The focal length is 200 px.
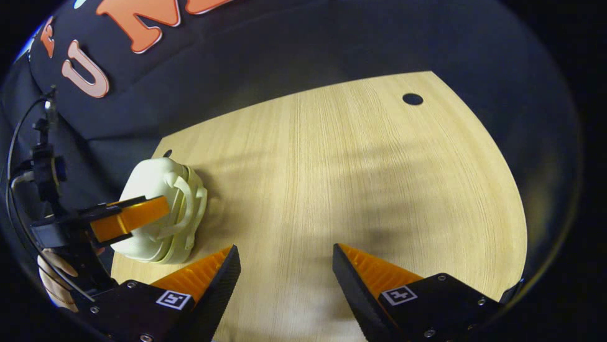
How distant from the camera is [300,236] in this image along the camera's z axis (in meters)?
0.33

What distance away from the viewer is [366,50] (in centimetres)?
40.4

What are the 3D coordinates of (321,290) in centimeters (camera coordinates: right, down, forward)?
(3.5, 21.4, 26.4)

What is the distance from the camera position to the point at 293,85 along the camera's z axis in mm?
523

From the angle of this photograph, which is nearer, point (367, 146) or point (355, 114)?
point (367, 146)

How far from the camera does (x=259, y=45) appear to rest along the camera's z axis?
14.97 inches

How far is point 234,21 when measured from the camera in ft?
0.99

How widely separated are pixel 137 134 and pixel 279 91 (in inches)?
25.42

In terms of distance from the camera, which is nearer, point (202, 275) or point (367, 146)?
point (202, 275)

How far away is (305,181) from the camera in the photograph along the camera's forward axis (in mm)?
397

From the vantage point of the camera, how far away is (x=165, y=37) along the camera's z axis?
0.29 m

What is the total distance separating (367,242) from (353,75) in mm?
472

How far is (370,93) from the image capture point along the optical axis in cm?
48.6

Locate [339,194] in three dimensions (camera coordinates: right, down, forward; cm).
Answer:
(6.6, 4.8, 36.0)

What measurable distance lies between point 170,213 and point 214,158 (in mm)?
254

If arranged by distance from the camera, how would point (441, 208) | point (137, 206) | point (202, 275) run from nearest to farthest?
point (202, 275) → point (137, 206) → point (441, 208)

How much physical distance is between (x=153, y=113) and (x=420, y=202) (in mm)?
834

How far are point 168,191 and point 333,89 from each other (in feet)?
1.71

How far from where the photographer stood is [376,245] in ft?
0.94

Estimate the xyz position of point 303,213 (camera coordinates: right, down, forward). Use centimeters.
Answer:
(0.1, 8.9, 35.7)

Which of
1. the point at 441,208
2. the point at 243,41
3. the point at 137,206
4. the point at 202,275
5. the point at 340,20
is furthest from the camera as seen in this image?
the point at 243,41

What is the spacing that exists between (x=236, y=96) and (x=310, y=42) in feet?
0.96

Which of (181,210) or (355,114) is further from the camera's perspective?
(355,114)
